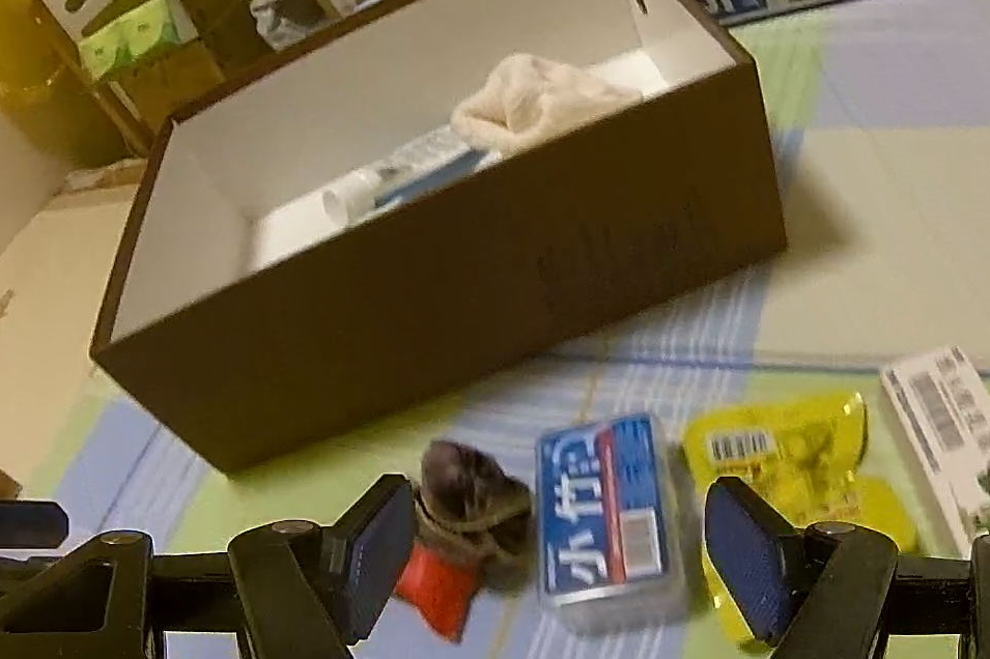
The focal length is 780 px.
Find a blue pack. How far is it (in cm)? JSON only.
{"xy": [611, 541], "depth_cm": 28.4}
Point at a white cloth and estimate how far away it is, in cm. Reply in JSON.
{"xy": [530, 102], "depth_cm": 44.2}
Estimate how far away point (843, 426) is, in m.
0.312
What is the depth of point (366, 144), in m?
0.559
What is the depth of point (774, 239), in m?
0.381
